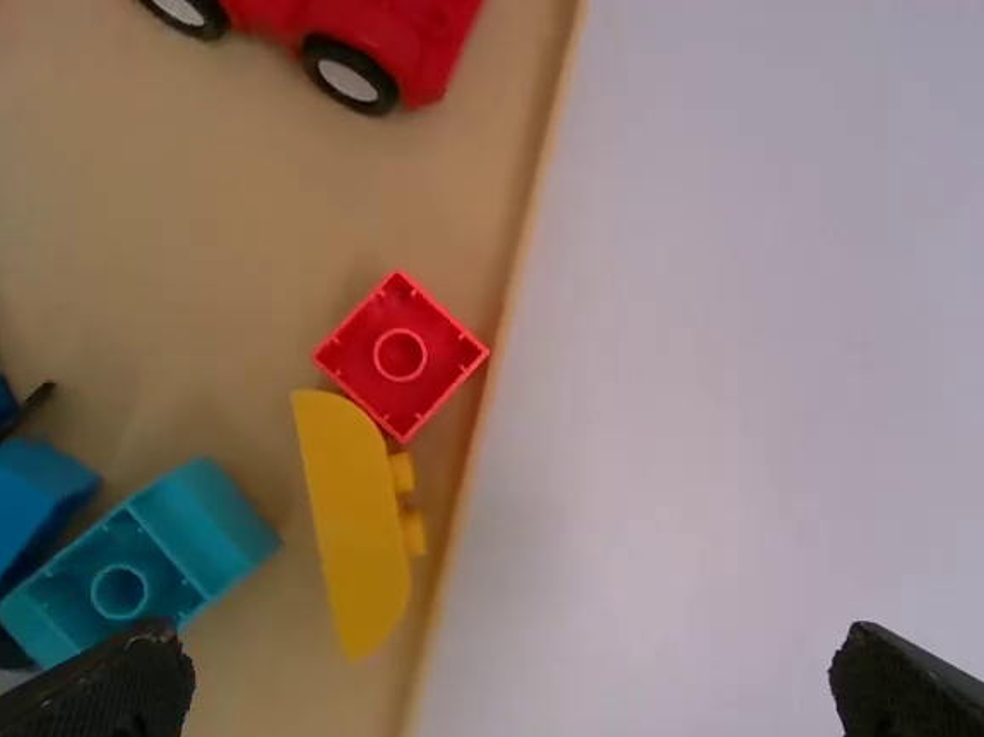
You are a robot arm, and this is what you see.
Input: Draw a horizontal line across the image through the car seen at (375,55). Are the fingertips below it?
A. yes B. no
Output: A.
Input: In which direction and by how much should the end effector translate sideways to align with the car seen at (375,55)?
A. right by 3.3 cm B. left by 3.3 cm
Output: B.
